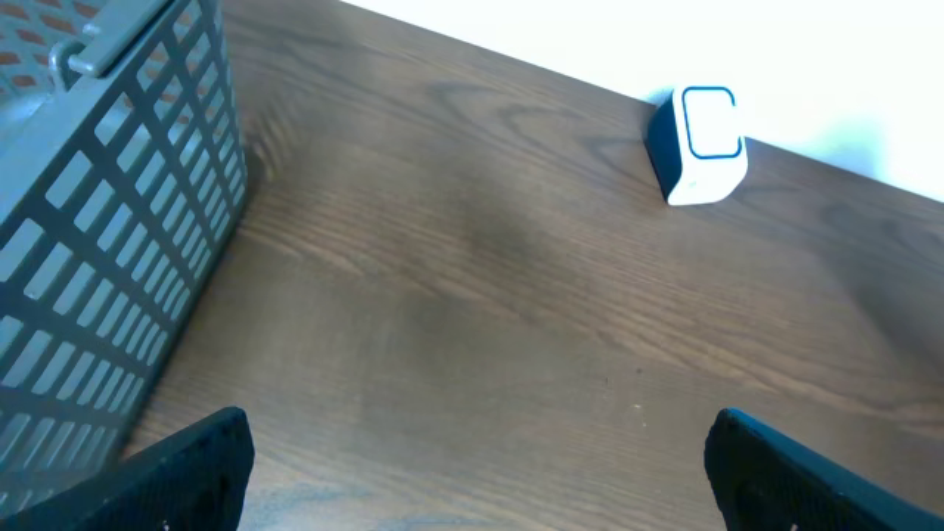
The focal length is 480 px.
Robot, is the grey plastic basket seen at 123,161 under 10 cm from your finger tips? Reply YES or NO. NO
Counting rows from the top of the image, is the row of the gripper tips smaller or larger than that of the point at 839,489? smaller
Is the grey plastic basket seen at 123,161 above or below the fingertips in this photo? above
